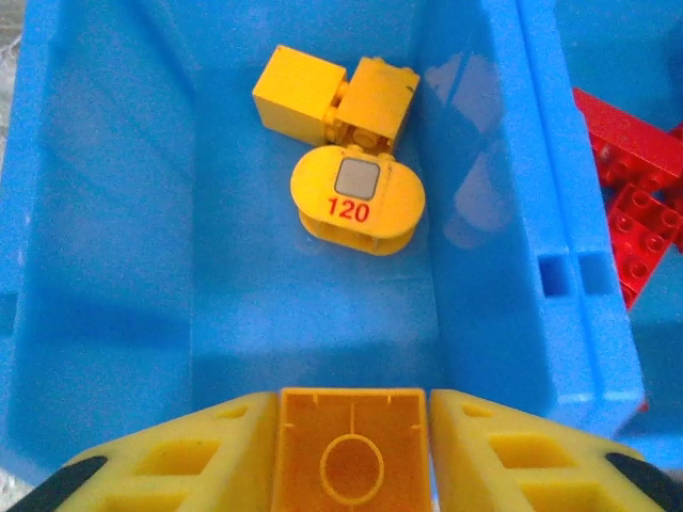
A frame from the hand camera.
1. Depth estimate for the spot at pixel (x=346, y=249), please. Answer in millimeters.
222mm.
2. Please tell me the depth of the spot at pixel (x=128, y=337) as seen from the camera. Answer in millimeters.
152mm.
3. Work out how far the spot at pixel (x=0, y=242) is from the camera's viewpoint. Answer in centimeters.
10.8cm.
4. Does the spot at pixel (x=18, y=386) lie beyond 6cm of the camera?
Yes.
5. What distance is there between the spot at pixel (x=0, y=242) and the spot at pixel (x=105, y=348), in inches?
1.8in.
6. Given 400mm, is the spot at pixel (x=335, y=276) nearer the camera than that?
Yes.
